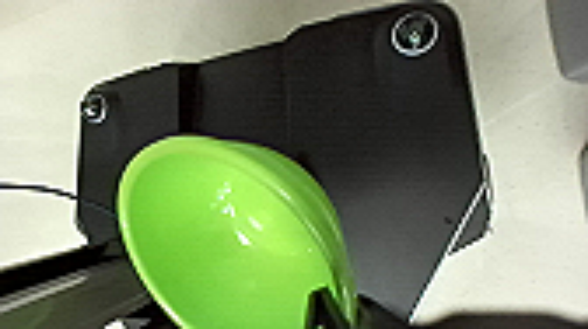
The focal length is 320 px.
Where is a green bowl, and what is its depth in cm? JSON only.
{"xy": [222, 239], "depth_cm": 18.7}
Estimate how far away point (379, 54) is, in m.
0.413
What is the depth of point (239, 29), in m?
0.800
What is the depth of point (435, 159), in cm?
38.2
